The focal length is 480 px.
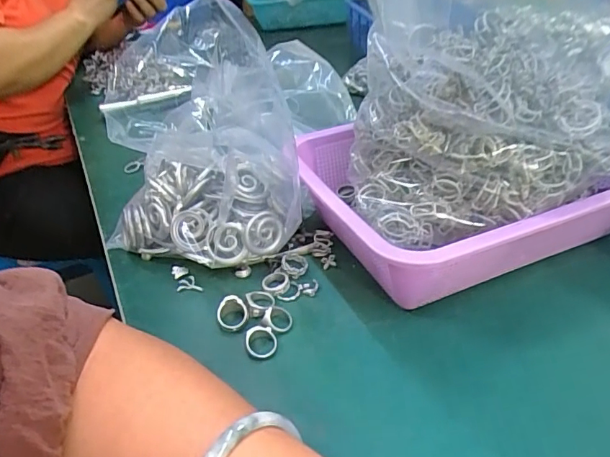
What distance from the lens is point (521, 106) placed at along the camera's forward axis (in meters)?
0.340

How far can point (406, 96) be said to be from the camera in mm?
358

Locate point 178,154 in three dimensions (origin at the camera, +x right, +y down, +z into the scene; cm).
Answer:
(-11.2, -6.5, 42.0)

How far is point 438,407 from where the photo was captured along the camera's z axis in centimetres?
32.0

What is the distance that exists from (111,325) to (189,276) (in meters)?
0.130

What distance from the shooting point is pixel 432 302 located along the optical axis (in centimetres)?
39.1

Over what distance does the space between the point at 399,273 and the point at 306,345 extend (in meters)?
0.093

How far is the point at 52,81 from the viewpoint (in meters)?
0.789

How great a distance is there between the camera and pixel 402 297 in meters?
0.369

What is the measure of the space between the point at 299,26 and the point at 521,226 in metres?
0.857

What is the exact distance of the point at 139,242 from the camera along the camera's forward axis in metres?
0.433

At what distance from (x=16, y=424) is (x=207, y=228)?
22.0 cm

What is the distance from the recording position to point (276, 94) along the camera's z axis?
0.615 meters

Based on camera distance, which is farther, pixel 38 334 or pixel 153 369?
pixel 153 369

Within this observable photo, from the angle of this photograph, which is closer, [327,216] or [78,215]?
[327,216]

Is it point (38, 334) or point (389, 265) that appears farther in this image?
point (389, 265)

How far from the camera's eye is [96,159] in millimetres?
609

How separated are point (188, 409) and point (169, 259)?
21.3cm

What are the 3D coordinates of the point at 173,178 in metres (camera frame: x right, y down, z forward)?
(-0.122, -0.047, 0.442)

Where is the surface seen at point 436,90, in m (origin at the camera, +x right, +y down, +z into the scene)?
(0.091, -0.095, 0.327)

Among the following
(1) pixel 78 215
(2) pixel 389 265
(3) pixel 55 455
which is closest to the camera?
(3) pixel 55 455

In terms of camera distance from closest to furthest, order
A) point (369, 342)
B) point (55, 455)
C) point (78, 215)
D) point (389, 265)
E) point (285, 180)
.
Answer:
1. point (55, 455)
2. point (389, 265)
3. point (369, 342)
4. point (285, 180)
5. point (78, 215)

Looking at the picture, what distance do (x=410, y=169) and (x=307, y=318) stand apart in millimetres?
147
